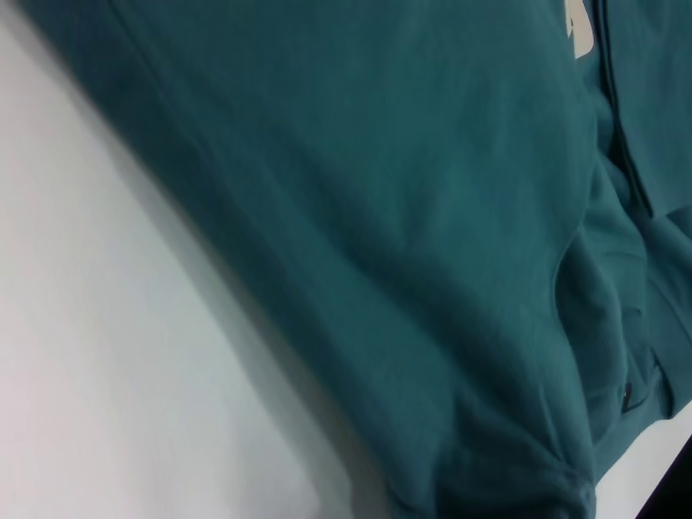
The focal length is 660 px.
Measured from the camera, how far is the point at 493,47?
183 millimetres

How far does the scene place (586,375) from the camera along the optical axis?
0.740ft

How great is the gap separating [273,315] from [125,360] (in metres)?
0.037

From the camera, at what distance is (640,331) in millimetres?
288

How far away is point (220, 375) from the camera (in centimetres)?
15.2

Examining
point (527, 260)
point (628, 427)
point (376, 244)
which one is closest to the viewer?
point (376, 244)

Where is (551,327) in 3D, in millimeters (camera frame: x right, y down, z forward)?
(64, 19, 200)

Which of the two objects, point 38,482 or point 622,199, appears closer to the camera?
point 38,482

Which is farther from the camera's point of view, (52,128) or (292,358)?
(292,358)

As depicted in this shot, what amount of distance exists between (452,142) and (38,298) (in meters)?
0.110

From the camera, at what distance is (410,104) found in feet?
0.559

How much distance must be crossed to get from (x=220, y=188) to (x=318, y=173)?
24mm

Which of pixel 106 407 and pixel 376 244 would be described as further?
pixel 376 244

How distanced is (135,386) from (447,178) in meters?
0.095

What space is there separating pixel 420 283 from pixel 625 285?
137mm

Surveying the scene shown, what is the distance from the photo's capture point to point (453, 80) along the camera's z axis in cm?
17.8

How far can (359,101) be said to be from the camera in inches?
6.29

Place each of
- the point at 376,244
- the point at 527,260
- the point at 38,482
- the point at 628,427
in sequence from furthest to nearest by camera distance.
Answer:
the point at 628,427 → the point at 527,260 → the point at 376,244 → the point at 38,482

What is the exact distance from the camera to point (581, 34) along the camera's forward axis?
26.4 centimetres

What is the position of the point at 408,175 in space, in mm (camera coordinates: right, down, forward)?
(18, -23, 169)

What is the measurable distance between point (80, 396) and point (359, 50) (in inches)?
3.92

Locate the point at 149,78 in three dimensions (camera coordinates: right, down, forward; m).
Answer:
(-0.037, -0.037, 0.131)

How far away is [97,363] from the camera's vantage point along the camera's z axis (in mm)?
132
